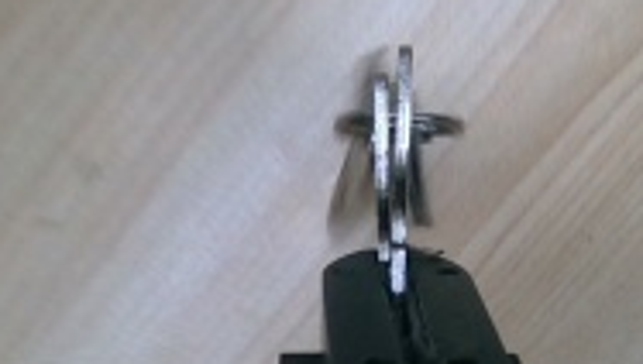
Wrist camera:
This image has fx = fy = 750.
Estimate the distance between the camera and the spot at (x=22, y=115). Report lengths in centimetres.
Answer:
18.2 cm
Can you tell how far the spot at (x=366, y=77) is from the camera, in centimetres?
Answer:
17.5 cm
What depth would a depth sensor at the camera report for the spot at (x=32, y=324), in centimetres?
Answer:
17.7 cm
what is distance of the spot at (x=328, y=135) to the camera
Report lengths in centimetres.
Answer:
17.5 cm
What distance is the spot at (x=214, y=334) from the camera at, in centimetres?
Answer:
17.2 cm
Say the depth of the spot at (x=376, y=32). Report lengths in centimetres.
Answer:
17.6 cm
